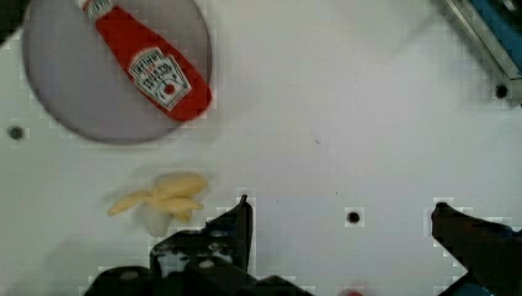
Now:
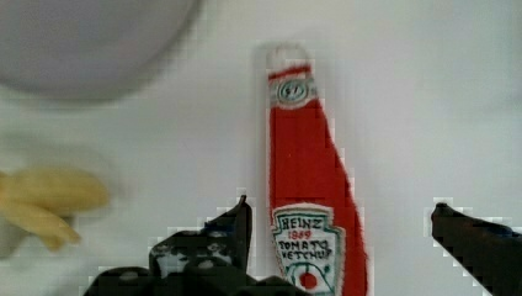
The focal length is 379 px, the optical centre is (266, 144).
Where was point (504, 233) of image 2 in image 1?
on the gripper
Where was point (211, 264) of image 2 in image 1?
on the gripper
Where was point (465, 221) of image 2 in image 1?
on the gripper
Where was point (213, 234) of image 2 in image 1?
on the gripper
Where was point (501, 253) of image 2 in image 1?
on the gripper
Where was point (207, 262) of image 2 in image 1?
on the gripper
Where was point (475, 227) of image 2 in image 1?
on the gripper
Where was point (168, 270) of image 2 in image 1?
on the gripper
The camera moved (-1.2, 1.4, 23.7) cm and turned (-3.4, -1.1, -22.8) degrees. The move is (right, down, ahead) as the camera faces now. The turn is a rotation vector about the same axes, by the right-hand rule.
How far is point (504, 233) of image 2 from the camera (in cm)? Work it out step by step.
Same point in image 1: it moves with the camera, so can't triangulate
Depth by eye ≈ 13.1 cm
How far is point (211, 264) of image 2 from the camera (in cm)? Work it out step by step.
Same point in image 1: it moves with the camera, so can't triangulate
Depth by eye ≈ 9.9 cm
